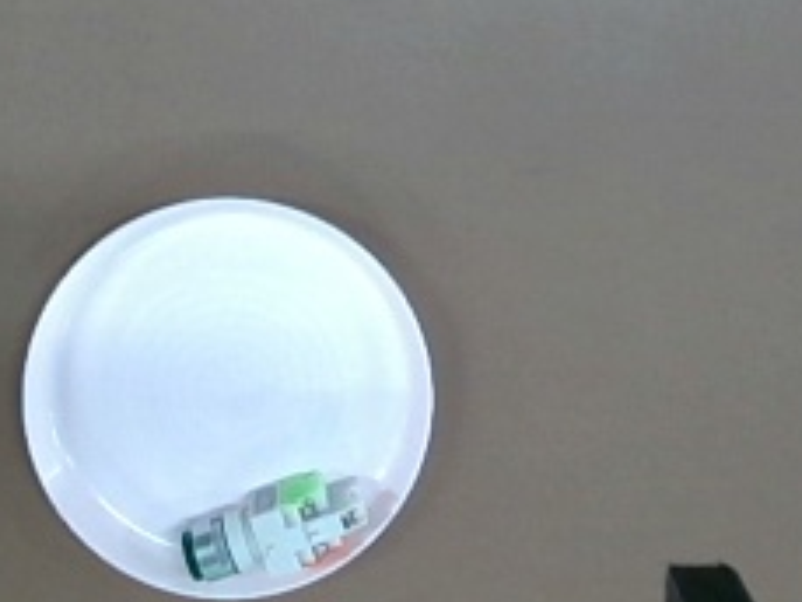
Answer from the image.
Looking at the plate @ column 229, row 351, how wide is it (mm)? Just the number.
185
